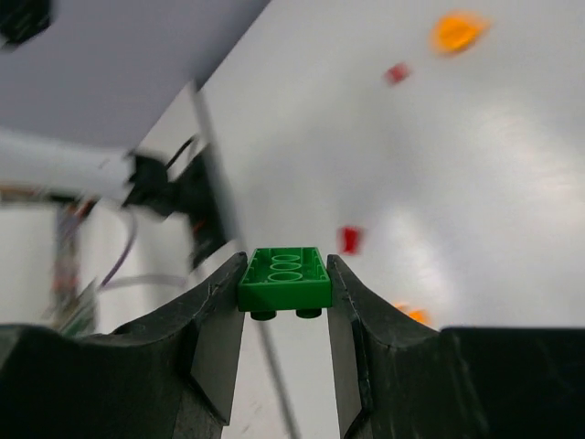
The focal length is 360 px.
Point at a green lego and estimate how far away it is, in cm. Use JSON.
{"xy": [283, 279], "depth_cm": 12.8}
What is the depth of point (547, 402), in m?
0.030
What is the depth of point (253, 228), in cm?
56.0
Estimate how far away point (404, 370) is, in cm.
4.5
